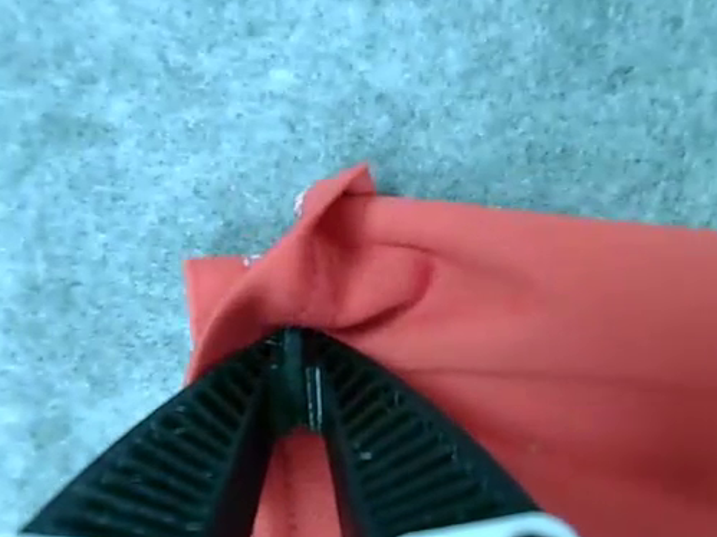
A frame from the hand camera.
### how far away is the spot at column 177, row 257 from the camera in this shot
~14.0 cm

### So how far is the spot at column 180, row 477 from the spot at column 392, row 493?
~2.9 cm

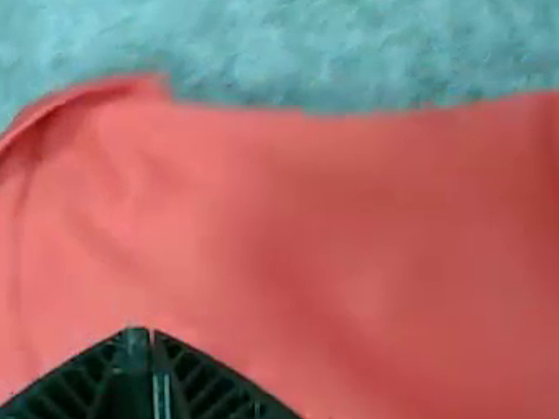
### how far away is the spot at column 2, row 148 from the camera in this shot
~16.7 cm

### So how far is the spot at column 257, row 122 from the spot at column 2, row 148?
~5.9 cm

